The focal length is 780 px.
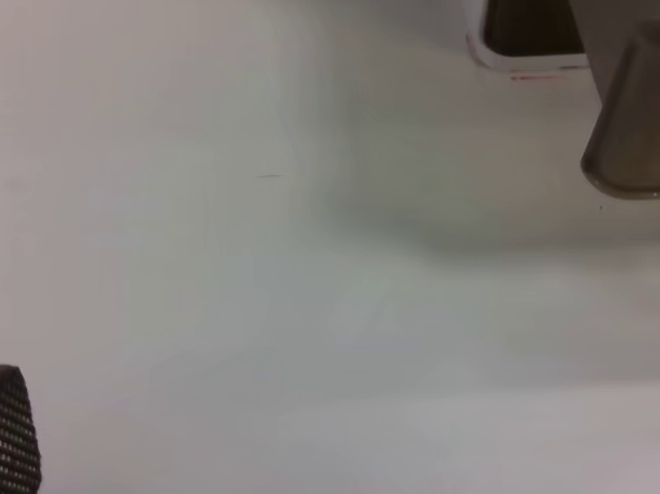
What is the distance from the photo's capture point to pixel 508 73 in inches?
11.79

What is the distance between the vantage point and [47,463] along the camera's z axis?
8.52 inches

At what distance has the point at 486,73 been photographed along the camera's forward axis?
0.30 metres

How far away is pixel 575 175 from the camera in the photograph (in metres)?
0.27

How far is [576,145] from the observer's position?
27.9 cm

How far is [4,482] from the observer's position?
11.2 cm
